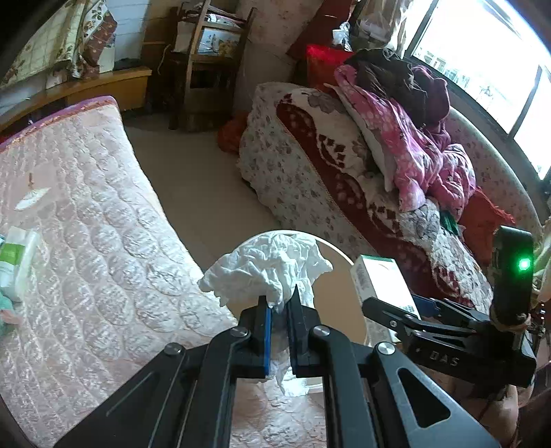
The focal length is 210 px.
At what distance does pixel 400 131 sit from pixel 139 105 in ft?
4.592

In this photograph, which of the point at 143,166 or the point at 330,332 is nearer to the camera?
the point at 330,332

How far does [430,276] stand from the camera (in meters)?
0.449

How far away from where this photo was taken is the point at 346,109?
575 mm

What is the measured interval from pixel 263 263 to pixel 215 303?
0.081 metres

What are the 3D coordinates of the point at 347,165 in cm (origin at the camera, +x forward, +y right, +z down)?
(54.7, 20.5, -20.0)

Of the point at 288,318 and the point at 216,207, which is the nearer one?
the point at 288,318

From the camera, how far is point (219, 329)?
0.508 ft

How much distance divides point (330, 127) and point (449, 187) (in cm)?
49.4

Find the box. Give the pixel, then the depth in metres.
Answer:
(378,279), 0.189 metres

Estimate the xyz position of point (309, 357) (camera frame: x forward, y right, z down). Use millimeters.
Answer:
(68, 13, 45)

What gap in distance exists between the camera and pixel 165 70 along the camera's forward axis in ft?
3.114

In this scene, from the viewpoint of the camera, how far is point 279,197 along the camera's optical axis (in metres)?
0.814

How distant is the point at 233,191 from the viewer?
945 mm

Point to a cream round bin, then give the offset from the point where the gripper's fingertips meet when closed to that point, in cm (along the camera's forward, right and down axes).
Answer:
[339, 255], offset (24.5, 11.8, -0.1)

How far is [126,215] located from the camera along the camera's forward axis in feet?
0.609

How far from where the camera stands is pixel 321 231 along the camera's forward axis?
0.695 m

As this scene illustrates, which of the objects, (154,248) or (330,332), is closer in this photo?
(330,332)

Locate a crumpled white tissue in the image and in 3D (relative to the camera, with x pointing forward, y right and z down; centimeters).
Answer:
[269, 269], at (11.6, -0.3, 1.8)

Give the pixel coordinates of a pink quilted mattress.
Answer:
[86,241]

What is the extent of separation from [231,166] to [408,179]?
868mm
